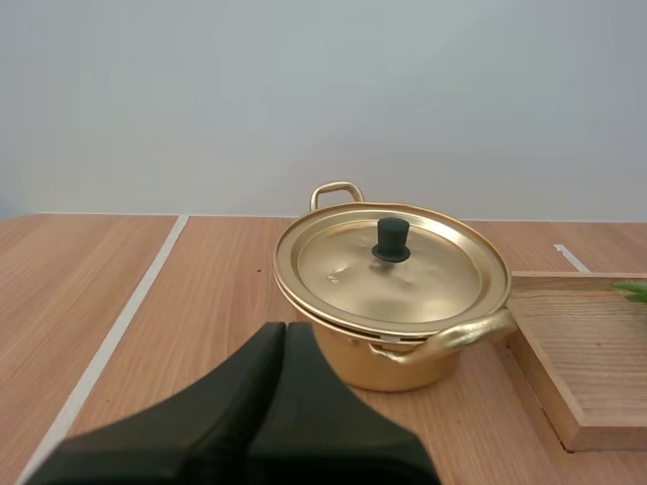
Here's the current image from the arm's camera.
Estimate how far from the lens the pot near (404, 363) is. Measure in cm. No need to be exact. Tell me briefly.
Seen from the camera, the pot near (404, 363) lies at a depth of 22 centimeters.
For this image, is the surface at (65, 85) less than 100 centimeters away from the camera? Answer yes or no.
Yes.
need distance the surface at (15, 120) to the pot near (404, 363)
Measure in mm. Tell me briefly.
Straight-line distance, the surface at (15, 120) to the pot near (404, 363): 476 millimeters.
